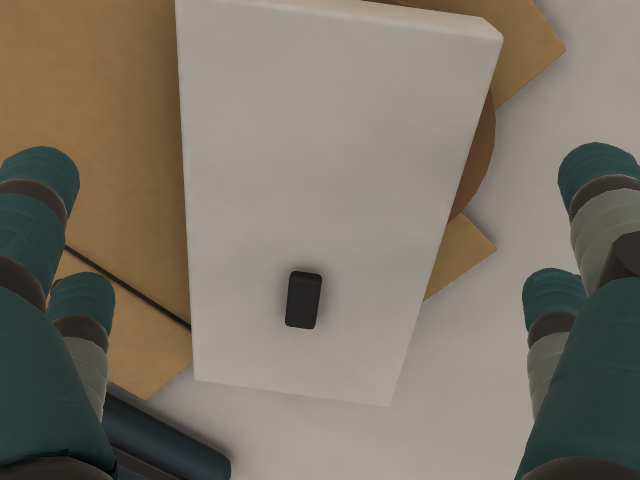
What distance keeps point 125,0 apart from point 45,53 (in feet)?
0.119

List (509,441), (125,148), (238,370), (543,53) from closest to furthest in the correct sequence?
1. (543,53)
2. (125,148)
3. (238,370)
4. (509,441)

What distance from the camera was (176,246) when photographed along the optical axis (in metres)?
0.214

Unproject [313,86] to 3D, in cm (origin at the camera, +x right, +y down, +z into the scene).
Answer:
(-0.2, -4.4, 13.9)

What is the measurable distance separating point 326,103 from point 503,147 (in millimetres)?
89

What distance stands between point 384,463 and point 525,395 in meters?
0.100

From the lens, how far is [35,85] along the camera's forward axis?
0.176 meters

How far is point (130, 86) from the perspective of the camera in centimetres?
17.6

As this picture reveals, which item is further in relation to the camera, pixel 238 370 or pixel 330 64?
pixel 238 370

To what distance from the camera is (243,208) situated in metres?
0.164

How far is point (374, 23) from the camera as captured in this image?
0.129 m

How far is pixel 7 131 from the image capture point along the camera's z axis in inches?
7.29

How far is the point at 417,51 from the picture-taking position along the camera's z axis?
13.1 centimetres

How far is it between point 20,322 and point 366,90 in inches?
4.21

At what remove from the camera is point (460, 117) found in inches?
5.54

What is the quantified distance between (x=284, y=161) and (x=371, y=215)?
3.4 cm

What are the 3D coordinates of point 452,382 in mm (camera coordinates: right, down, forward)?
(74, 80, 268)

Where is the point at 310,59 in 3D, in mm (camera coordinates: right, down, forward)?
(-3, -51, 135)

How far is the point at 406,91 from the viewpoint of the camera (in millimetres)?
138

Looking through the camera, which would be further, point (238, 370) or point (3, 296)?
point (238, 370)

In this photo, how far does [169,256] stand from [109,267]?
0.096ft

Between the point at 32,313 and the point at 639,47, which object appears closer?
the point at 32,313

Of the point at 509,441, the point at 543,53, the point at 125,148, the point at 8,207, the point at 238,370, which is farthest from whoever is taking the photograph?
the point at 509,441
